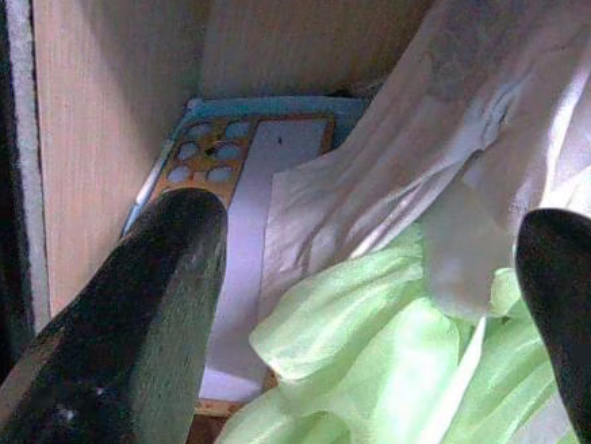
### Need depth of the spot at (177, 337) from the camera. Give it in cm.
About 7.5 centimetres.

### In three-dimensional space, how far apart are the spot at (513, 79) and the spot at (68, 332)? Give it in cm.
About 31.1 centimetres.

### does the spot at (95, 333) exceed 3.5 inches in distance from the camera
No.

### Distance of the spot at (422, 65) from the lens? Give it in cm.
About 45.2 centimetres.

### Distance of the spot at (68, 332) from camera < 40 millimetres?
No.

